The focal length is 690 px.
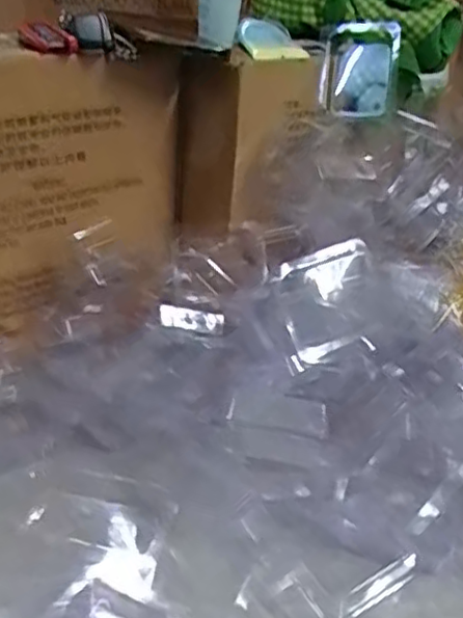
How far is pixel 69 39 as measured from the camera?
540 mm

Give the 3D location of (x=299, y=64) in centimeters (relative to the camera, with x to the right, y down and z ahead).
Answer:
(6.5, -23.2, 64.6)

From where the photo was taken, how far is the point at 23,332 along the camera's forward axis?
0.610 meters

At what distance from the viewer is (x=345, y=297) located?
572 millimetres

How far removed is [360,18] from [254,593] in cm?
52.7

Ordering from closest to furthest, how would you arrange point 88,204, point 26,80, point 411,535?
point 411,535 < point 26,80 < point 88,204

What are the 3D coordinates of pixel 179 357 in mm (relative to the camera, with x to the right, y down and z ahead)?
(-43, 39, 564)

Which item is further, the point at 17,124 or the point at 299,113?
the point at 299,113

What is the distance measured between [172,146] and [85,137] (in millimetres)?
90

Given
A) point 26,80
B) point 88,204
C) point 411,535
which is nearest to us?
point 411,535

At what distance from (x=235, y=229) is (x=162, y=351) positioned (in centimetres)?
15.9

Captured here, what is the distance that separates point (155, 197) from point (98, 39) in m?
0.159

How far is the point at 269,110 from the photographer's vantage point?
24.93 inches

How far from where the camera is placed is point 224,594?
0.483 metres

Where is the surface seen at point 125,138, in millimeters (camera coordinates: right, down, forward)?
(-95, -153, 616)

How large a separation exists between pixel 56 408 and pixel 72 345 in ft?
0.231

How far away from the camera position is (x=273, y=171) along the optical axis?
658mm

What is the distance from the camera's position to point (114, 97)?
1.942 ft

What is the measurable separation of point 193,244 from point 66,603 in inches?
13.74

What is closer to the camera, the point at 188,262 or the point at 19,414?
the point at 19,414

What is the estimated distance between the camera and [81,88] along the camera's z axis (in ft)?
1.848

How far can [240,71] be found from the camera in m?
0.590
